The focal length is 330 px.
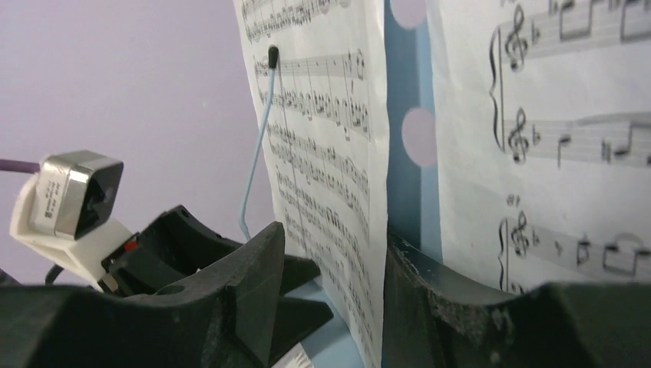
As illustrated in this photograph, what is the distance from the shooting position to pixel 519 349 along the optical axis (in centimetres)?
3.7

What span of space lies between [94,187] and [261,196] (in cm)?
55.8

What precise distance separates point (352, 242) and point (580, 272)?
4.16 inches

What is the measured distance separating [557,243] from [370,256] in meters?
0.08

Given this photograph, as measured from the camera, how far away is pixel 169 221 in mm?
246

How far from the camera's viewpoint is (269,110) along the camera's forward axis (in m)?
0.24

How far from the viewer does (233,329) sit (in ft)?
0.23

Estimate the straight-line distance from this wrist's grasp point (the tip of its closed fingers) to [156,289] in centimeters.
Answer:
9.4

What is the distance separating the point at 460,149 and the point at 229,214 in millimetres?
663

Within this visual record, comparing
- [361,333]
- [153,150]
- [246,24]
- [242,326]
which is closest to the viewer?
[242,326]

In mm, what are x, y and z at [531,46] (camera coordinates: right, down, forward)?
(41, -29, 67)

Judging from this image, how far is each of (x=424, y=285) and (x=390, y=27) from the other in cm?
7.7

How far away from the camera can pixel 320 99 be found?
158mm

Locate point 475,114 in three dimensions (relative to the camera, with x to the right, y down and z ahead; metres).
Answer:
(0.037, -0.018, 0.083)

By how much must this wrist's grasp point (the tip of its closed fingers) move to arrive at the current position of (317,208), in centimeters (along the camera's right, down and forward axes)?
(-0.6, -0.5, 5.8)

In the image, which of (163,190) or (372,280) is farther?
(163,190)

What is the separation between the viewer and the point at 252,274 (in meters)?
0.09

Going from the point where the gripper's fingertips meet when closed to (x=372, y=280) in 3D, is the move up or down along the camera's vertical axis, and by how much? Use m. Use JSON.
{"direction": "down", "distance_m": 0.021}

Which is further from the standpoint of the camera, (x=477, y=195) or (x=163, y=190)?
(x=163, y=190)

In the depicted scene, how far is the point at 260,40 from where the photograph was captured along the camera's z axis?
0.703 ft

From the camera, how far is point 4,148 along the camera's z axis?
1.605 feet

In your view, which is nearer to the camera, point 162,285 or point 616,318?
point 616,318

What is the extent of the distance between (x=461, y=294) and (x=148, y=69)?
662 mm

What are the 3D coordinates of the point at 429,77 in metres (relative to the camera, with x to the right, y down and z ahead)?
(0.028, -0.031, 0.092)

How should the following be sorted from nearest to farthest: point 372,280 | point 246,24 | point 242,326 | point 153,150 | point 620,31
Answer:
point 620,31, point 242,326, point 372,280, point 246,24, point 153,150

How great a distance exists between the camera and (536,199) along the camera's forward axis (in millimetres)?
74

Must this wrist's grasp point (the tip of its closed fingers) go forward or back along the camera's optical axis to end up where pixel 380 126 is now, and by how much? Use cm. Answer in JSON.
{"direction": "back", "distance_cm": 3.2}
